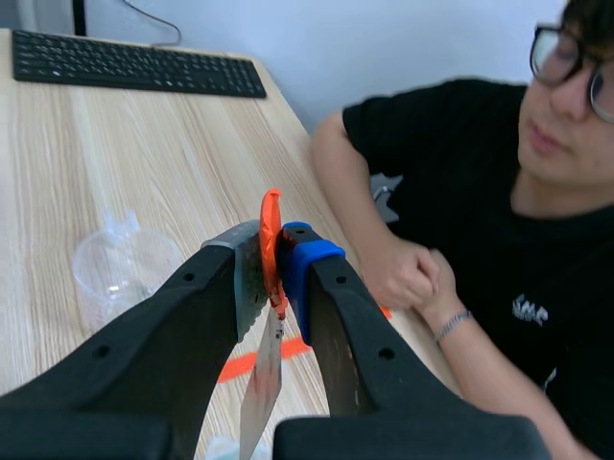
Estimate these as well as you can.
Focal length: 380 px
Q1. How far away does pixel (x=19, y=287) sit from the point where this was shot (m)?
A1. 0.385 m

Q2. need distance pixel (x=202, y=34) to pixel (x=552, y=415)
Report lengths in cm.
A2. 94.3 cm

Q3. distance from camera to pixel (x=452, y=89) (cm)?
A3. 54.8 cm

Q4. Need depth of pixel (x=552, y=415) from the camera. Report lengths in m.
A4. 0.442 m

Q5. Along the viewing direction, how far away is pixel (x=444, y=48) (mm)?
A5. 748 mm

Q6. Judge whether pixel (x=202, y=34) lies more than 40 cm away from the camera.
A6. yes

